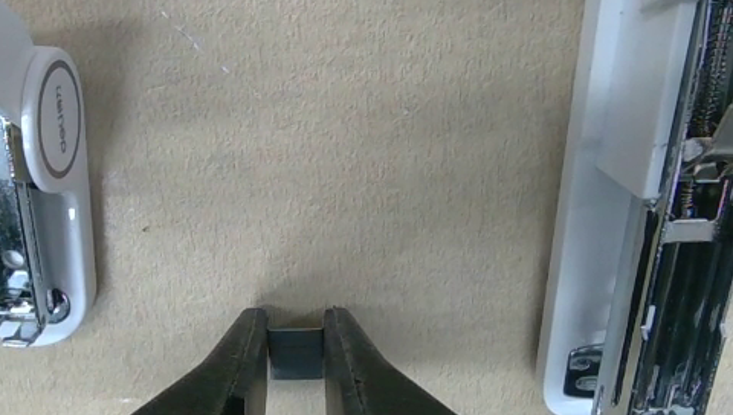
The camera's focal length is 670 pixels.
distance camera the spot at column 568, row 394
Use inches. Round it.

The spot at column 568, row 394 sits about 6 inches away.

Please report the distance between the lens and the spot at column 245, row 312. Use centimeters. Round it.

Around 14 centimeters.

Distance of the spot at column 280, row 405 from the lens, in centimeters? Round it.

The spot at column 280, row 405 sits about 16 centimeters away.

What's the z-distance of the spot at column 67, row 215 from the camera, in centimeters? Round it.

I'd say 12 centimeters.

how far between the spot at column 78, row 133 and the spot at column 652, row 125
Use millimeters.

101 millimeters

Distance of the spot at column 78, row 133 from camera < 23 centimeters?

yep

